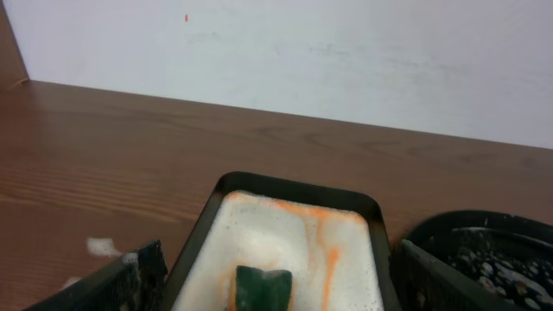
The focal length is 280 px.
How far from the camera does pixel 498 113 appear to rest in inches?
22.18

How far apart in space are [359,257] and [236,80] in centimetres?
40.8

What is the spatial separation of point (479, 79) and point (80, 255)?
681 mm

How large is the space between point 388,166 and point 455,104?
0.745ft

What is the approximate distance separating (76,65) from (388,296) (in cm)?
67.5

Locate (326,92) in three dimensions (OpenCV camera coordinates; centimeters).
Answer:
(9.5, -12.9, 56.4)

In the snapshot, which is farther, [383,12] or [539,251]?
[383,12]

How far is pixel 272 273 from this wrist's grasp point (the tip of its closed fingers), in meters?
0.156

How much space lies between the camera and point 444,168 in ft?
1.608

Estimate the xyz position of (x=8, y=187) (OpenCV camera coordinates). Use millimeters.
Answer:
(-321, 38, 330)

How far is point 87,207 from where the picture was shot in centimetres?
31.9

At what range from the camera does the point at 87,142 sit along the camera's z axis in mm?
431

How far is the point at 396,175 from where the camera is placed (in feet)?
1.484

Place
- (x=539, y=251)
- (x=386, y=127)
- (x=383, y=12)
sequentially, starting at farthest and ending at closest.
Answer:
(x=386, y=127) > (x=383, y=12) > (x=539, y=251)

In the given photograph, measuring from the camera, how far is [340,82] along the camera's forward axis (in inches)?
21.75

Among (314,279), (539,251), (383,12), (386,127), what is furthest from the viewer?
(386,127)

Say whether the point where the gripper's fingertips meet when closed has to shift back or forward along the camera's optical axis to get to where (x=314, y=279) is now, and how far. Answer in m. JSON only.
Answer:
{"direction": "forward", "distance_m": 0.165}

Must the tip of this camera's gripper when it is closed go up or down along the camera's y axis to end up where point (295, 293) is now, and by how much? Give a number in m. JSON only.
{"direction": "down", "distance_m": 0.088}

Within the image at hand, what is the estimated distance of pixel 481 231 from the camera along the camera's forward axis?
0.347m

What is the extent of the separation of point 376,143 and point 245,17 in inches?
13.20

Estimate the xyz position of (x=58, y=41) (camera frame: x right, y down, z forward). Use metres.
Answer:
(-0.432, -0.224, 0.544)

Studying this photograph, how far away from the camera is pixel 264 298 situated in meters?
0.218

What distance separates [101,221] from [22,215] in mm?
82

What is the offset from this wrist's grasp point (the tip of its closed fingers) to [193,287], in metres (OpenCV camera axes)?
(-0.074, 0.082, 0.150)

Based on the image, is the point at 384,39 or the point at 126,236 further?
the point at 384,39

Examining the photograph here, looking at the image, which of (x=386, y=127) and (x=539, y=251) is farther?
(x=386, y=127)

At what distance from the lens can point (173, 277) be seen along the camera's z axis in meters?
0.236
